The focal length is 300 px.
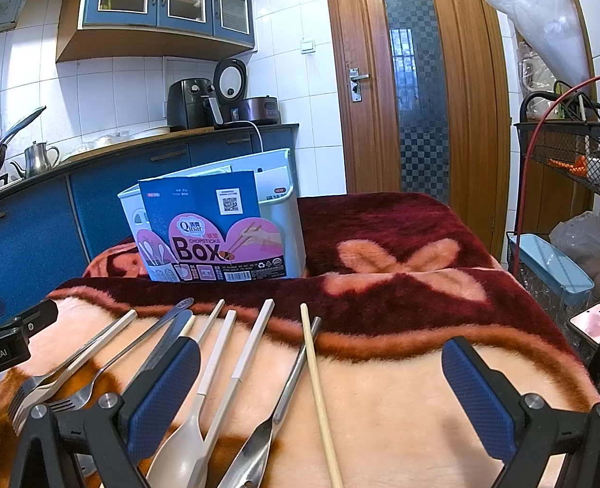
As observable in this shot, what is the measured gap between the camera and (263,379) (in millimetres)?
161

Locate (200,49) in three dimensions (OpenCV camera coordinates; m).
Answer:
(-0.567, -1.069, 1.290)

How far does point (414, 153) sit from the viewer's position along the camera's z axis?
132.6 cm

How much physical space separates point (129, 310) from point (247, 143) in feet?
3.693

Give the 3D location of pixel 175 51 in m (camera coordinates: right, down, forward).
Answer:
(-0.680, -1.028, 1.215)

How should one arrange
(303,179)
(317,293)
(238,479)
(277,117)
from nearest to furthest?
(238,479)
(317,293)
(277,117)
(303,179)

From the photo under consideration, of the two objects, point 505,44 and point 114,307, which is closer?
point 114,307

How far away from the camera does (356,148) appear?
1440 millimetres

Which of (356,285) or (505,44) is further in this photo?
(505,44)

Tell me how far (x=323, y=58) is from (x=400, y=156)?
677 mm

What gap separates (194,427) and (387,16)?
163.4 centimetres

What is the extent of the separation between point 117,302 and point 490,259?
1.327ft

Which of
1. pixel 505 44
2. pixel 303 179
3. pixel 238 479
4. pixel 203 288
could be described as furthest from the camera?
pixel 303 179

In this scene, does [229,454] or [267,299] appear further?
[267,299]

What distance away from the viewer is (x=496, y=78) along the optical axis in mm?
981

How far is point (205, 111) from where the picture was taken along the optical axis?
1200 millimetres

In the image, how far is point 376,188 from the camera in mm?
1478

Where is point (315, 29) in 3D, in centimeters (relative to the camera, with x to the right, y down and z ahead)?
(6.1, -117.3, 129.3)

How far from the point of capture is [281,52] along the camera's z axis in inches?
56.32

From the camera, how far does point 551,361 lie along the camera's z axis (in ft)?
0.392

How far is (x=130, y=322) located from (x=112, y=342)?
1.14 inches

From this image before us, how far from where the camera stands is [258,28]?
1.417 metres

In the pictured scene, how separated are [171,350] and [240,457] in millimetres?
64
